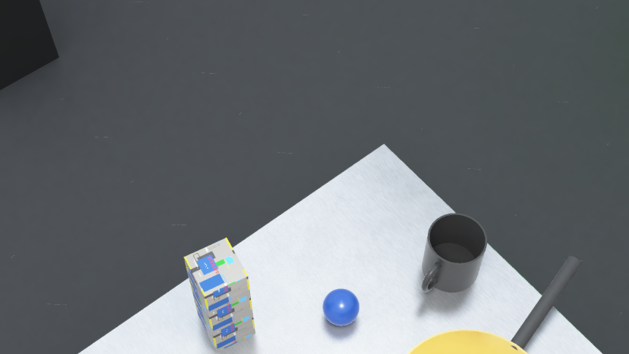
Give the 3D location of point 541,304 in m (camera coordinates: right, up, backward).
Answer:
(0.341, -0.192, -1.422)

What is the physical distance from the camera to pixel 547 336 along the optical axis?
1.456m

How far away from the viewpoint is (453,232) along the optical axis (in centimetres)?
151.2

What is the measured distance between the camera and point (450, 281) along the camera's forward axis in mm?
1465

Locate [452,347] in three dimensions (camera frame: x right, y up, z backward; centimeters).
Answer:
(20.7, -25.6, -142.5)

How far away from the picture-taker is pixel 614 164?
2425 millimetres

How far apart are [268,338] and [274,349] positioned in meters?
0.022

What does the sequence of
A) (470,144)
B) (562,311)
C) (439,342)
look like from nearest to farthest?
(439,342) → (562,311) → (470,144)

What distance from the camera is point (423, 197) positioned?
1.594 metres

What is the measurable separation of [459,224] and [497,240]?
2.773 ft

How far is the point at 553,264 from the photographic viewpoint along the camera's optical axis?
226.7 cm

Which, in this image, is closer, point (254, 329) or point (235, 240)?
point (254, 329)

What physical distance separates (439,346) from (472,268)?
127 millimetres

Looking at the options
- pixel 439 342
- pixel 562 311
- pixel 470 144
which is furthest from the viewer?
pixel 470 144

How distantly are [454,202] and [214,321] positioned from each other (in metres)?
1.131

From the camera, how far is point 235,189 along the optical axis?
7.826 feet

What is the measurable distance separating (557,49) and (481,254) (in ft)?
4.473

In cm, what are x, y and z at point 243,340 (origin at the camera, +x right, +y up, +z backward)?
(-10.9, -25.1, -145.3)

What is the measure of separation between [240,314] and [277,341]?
10.4 cm

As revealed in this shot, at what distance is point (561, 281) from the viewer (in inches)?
56.39

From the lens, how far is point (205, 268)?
1.304 meters

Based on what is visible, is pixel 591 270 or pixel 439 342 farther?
pixel 591 270
